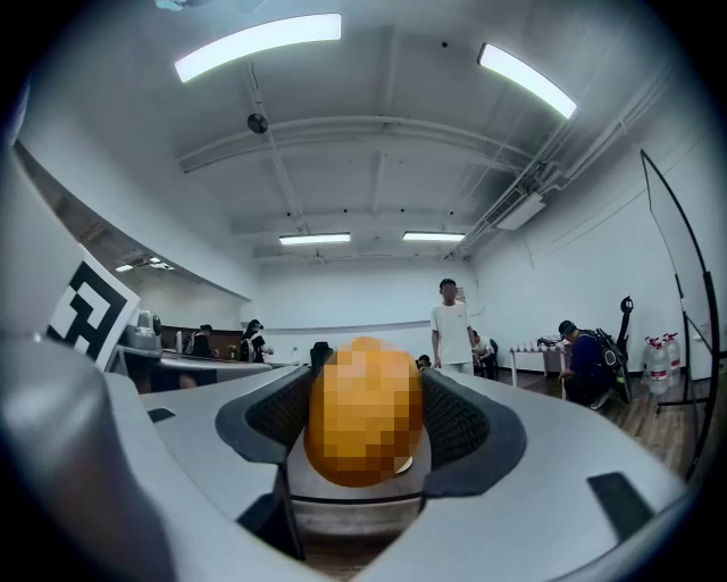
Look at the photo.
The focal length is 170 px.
Out of point column 329, row 283 and point column 400, row 214, which is closer in?

Looks like point column 400, row 214.

point column 506, row 198 further from lens than point column 290, row 277
Reply YES or NO.

NO

What's the camera depth reading for point column 386, row 256?

About 14.3 feet.

Q: distance between point column 506, row 198 and point column 290, row 277?

I get 16.4 feet.

